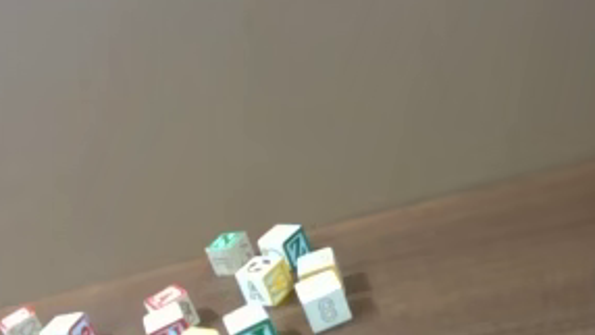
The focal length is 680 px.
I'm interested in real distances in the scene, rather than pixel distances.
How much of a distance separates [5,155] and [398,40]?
15.56 inches

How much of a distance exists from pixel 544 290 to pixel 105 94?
42.2 cm

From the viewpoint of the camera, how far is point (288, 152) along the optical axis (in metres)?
0.632

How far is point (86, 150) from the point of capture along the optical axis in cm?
66.1

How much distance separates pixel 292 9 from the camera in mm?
582

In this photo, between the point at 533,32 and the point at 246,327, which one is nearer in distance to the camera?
the point at 246,327

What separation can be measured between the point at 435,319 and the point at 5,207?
0.470 metres

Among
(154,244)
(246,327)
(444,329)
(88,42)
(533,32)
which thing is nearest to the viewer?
(444,329)

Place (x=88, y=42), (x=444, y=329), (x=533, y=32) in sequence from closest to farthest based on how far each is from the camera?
(x=444, y=329)
(x=533, y=32)
(x=88, y=42)

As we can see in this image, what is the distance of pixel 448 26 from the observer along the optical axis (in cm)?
56.8

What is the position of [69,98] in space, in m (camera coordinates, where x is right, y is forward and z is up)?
(-0.210, 0.642, 0.062)

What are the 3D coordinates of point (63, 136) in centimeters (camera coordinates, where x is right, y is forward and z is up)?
(-22.2, 65.9, 2.8)

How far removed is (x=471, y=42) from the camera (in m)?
0.570

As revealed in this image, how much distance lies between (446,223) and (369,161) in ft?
0.319

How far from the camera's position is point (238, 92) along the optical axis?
2.024ft

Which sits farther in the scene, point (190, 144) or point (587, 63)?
point (190, 144)

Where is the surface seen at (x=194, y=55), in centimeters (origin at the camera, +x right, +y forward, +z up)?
(-8.9, 60.9, 9.7)

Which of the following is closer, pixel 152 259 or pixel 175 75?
pixel 175 75

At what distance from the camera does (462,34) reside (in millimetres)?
569

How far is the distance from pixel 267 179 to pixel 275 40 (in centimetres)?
13.1

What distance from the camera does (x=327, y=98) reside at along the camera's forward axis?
0.607m

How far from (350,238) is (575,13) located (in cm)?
26.5

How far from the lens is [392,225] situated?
1.963ft
